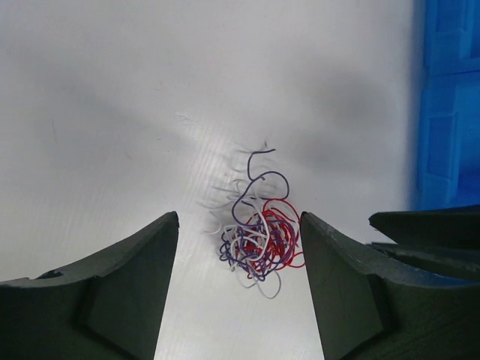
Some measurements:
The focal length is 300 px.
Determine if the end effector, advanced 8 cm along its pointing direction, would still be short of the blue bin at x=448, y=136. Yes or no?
Yes.
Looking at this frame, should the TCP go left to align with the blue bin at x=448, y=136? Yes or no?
No.
